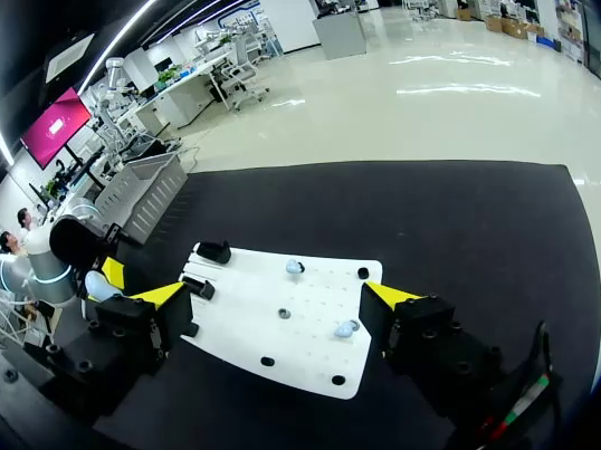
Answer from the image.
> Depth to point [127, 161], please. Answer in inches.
Estimated at 73.4 inches.
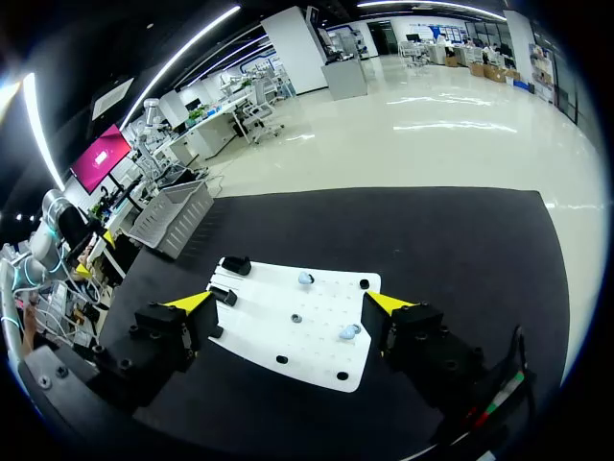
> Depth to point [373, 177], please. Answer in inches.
Estimated at 60.0 inches.
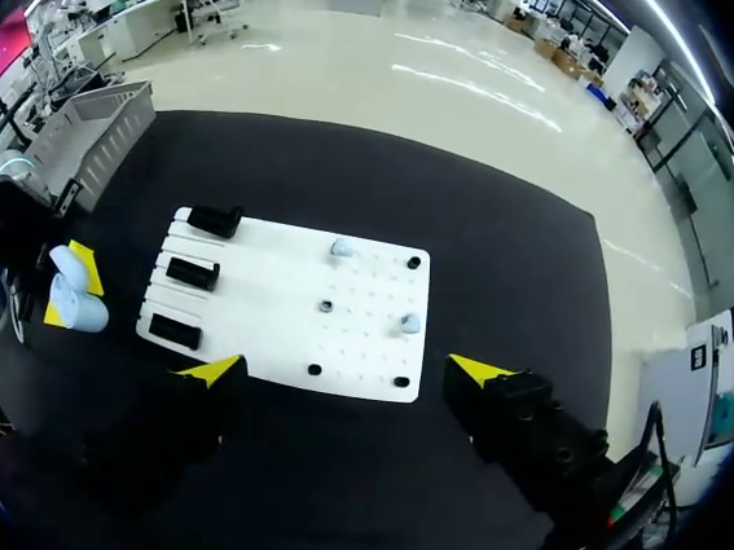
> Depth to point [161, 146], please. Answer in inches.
Estimated at 11.7 inches.
